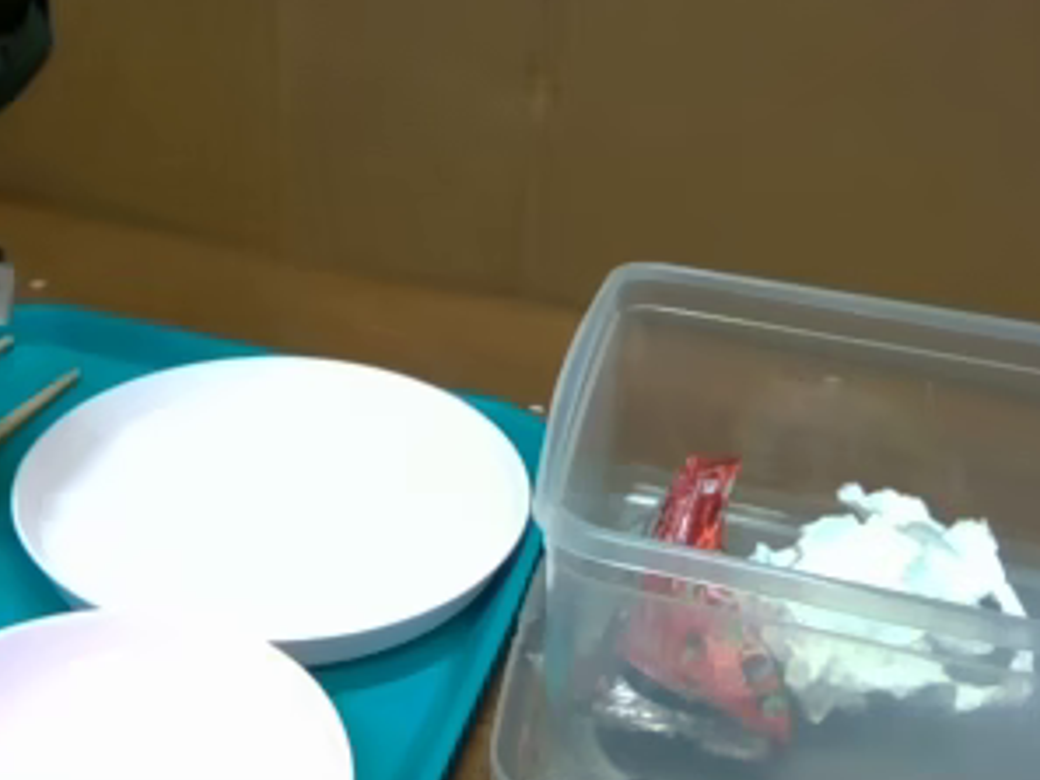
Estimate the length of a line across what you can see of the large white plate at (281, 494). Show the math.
True size ≈ 18.2 cm
Edges: (42, 437), (506, 558)
Apparent size = √((506 - 42)² + (558 - 437)²) = 480 px
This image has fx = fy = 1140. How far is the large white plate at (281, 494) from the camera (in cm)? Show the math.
Depth = focal length × true size / apparent size = 1140 × 18.2 / 480 = 43.2 cm
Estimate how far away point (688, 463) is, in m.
0.433
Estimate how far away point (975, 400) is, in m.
0.418
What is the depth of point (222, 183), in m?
0.675
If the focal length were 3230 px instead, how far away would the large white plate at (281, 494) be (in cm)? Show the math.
Depth = focal length × true size / apparent size = 3230 × 18.2 / 480 = 122.5 cm
